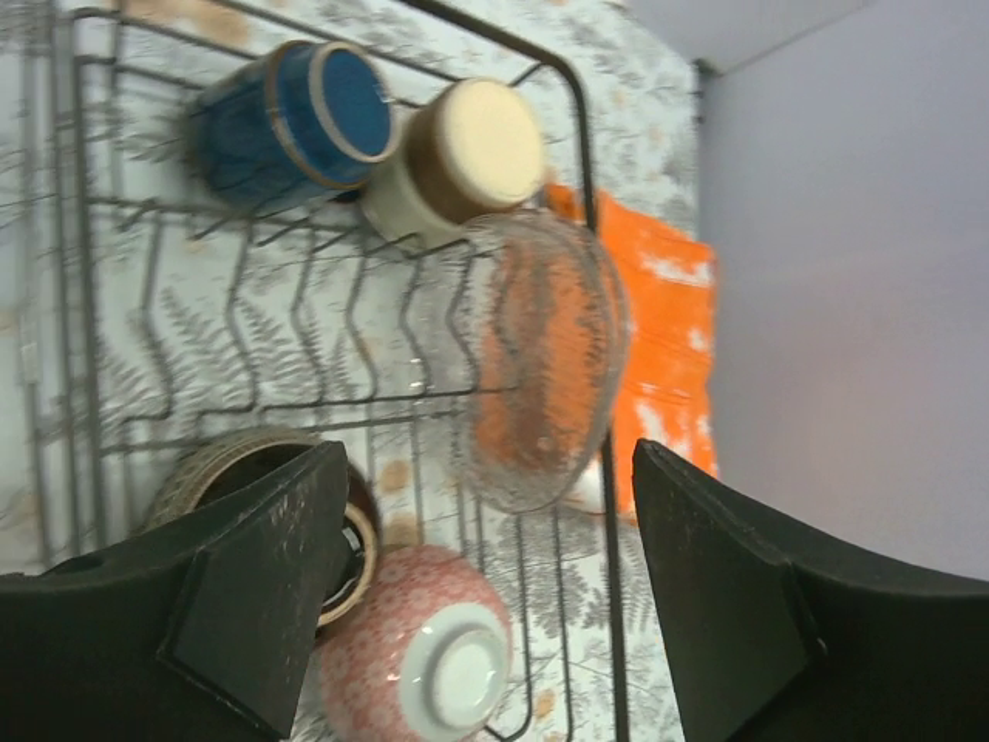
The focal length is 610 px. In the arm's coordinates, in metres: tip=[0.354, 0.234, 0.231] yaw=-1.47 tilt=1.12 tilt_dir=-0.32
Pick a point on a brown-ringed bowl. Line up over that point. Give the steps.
Brown-ringed bowl: at (255, 464)
Going straight down, the gripper lands at: (267, 445)
Offset right in the picture ≈ -0.006 m
Offset up in the picture ≈ -0.008 m
Picture right, in the arm's axes = (cos(yaw), sin(yaw)) = (cos(-1.47), sin(-1.47)) = (0.101, -0.995)
Picture up, in the arm's axes = (-sin(yaw), cos(yaw)) = (0.995, 0.101)
Move = offset right × picture right + offset up × picture up = -0.006 × (0.101, -0.995) + (-0.008) × (0.995, 0.101) = (-0.009, 0.005) m
Goal = tip + move = (0.354, 0.234) + (-0.009, 0.005) = (0.345, 0.239) m
Length of the move = √((-0.009)² + 0.005²) = 0.010 m
Lined up before the move (within 0.02 m)? 0.010 < 0.02, so yes
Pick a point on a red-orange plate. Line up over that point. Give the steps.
Red-orange plate: at (414, 626)
Going straight down, the gripper lands at: (267, 445)
Offset right in the picture ≈ 0.074 m
Offset up in the picture ≈ -0.092 m
Picture right, in the arm's axes = (cos(yaw), sin(yaw)) = (cos(-1.47), sin(-1.47)) = (0.101, -0.995)
Picture up, in the arm's axes = (-sin(yaw), cos(yaw)) = (0.995, 0.101)
Move = offset right × picture right + offset up × picture up = 0.074 × (0.101, -0.995) + (-0.092) × (0.995, 0.101) = (-0.084, -0.083) m
Goal = tip + move = (0.354, 0.234) + (-0.084, -0.083) = (0.270, 0.151) m
Length of the move = √((-0.084)² + (-0.083)²) = 0.118 m
Lined up before the move (within 0.02 m)? 0.118 ≥ 0.02, so no
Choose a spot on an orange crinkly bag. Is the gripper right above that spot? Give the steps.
Orange crinkly bag: at (665, 340)
Going straight down, the gripper lands at: (267, 445)
Offset right in the picture ≈ 0.330 m
Offset up in the picture ≈ 0.081 m
Picture right, in the arm's axes = (cos(yaw), sin(yaw)) = (cos(-1.47), sin(-1.47)) = (0.101, -0.995)
Picture up, in the arm's axes = (-sin(yaw), cos(yaw)) = (0.995, 0.101)
Move = offset right × picture right + offset up × picture up = 0.330 × (0.101, -0.995) + 0.081 × (0.995, 0.101) = (0.114, -0.320) m
Goal = tip + move = (0.354, 0.234) + (0.114, -0.320) = (0.468, -0.086) m
Length of the move = √(0.114² + (-0.320)²) = 0.340 m
Lined up (within 0.02 m)? 0.340 ≥ 0.02, so no
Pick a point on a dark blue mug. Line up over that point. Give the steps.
Dark blue mug: at (294, 124)
Going straight down, the gripper lands at: (267, 445)
Offset right in the picture ≈ -0.009 m (as if seen from straight overhead; perspective puts the point's pixel right of the landing spot)
Offset up in the picture ≈ 0.129 m
Picture right, in the arm's axes = (cos(yaw), sin(yaw)) = (cos(-1.47), sin(-1.47)) = (0.101, -0.995)
Picture up, in the arm's axes = (-sin(yaw), cos(yaw)) = (0.995, 0.101)
Move = offset right × picture right + offset up × picture up = -0.009 × (0.101, -0.995) + 0.129 × (0.995, 0.101) = (0.127, 0.022) m
Goal = tip + move = (0.354, 0.234) + (0.127, 0.022) = (0.481, 0.256) m
Length of the move = √(0.127² + 0.022²) = 0.129 m
Lined up before the move (within 0.02 m)? 0.129 ≥ 0.02, so no
